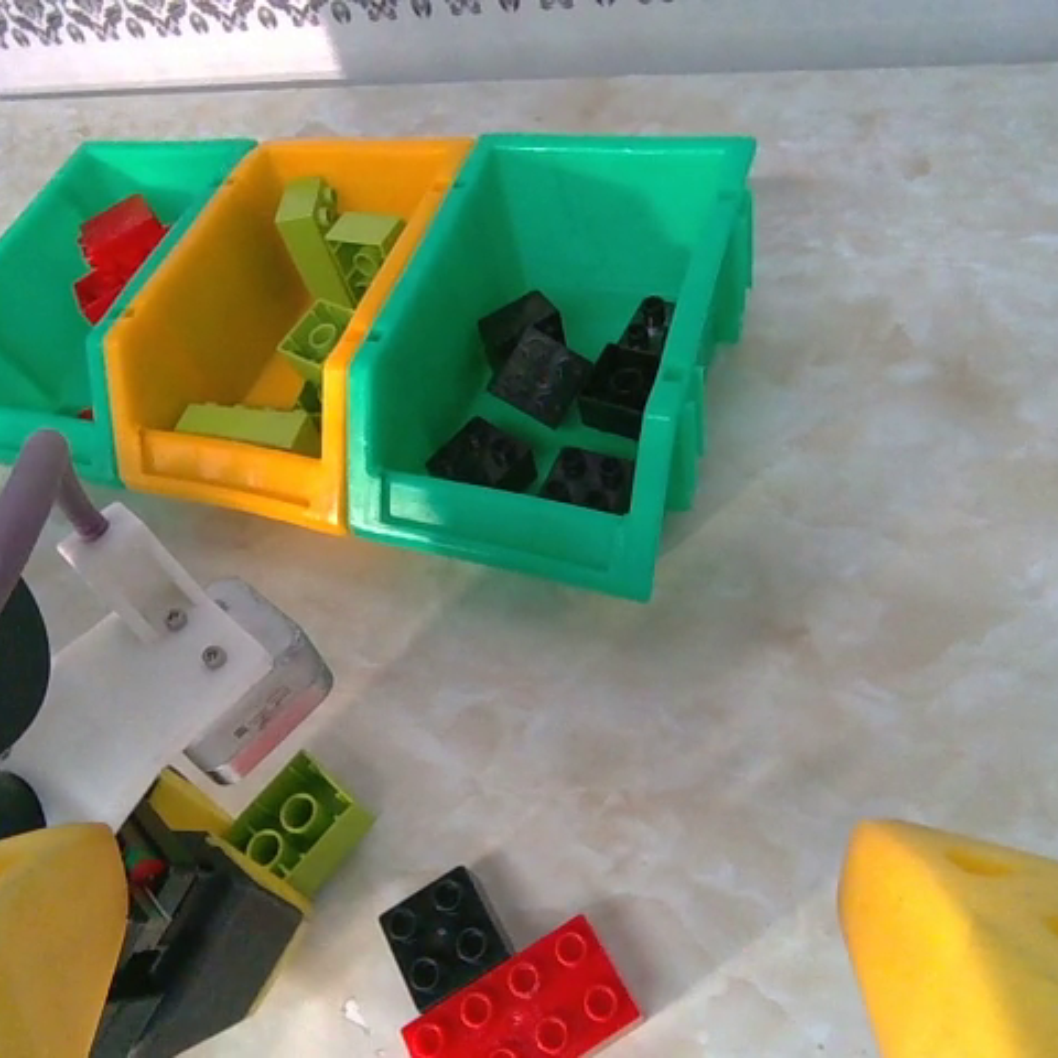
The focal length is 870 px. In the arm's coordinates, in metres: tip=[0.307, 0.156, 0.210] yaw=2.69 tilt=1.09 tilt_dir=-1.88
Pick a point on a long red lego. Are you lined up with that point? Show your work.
Long red lego: at (554, 1001)
Spot straight below the gripper: (658, 1041)
Error right in the image: about -0.027 m
Error up in the image: about 0.009 m
Image right, in the arm's axes = (cos(yaw), sin(yaw)) = (cos(2.69), sin(2.69)) = (-0.900, 0.436)
Image up, in the arm's axes = (-sin(yaw), cos(yaw)) = (-0.436, -0.900)
Move = error right * image right + error up * image up = -0.027 * (-0.900, 0.436) + 0.009 * (-0.436, -0.900) = (0.020, -0.020) m
Target = tip + move = (0.307, 0.156) + (0.020, -0.020) = (0.327, 0.136) m
Distance to move = sqrt(0.020^2 + (-0.020)^2) = 0.028 m
Lined up (within 0.02 m)? 0.028 >= 0.02, so no
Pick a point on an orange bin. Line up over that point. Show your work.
Orange bin: at (197, 340)
Spot straight below the gripper: (658, 1041)
Error right in the image: about -0.173 m
Error up in the image: about 0.283 m
Image right, in the arm's axes = (cos(yaw), sin(yaw)) = (cos(2.69), sin(2.69)) = (-0.900, 0.436)
Image up, in the arm's axes = (-sin(yaw), cos(yaw)) = (-0.436, -0.900)
Move = error right * image right + error up * image up = -0.173 * (-0.900, 0.436) + 0.283 * (-0.436, -0.900) = (0.032, -0.330) m
Target = tip + move = (0.307, 0.156) + (0.032, -0.330) = (0.339, -0.174) m
Distance to move = sqrt(0.032^2 + (-0.330)^2) = 0.332 m
Lined up already (within 0.02 m)? 0.332 >= 0.02, so no
